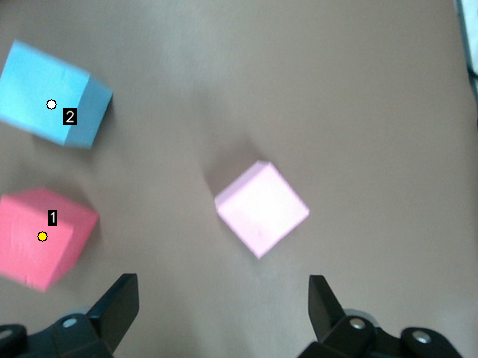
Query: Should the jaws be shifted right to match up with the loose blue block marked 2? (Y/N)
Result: N
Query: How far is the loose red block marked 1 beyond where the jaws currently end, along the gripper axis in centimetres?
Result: 7.8 centimeters
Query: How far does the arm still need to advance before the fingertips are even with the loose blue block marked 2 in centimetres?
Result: 7.8 centimeters
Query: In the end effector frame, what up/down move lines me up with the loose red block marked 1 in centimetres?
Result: up 0.9 centimeters
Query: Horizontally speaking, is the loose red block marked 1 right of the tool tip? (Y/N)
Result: N
